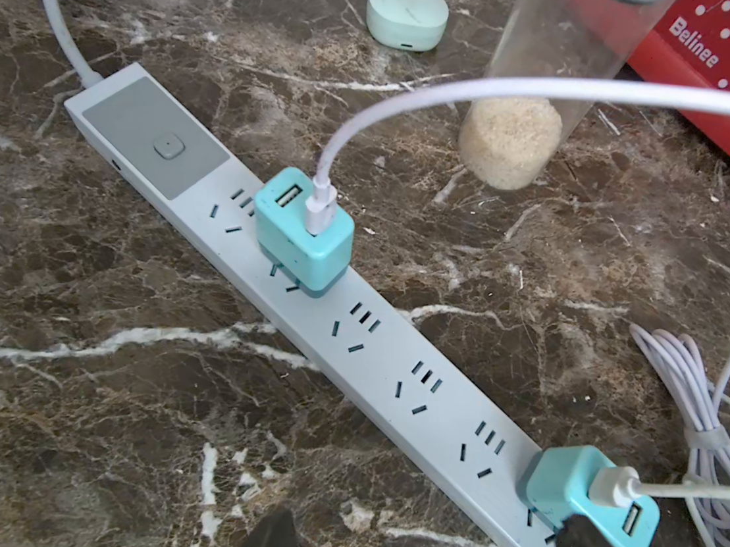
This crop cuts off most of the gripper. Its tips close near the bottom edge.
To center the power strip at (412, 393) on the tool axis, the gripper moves 0.005 metres to the left and 0.052 metres down.
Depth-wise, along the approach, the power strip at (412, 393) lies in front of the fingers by 0.110 metres.
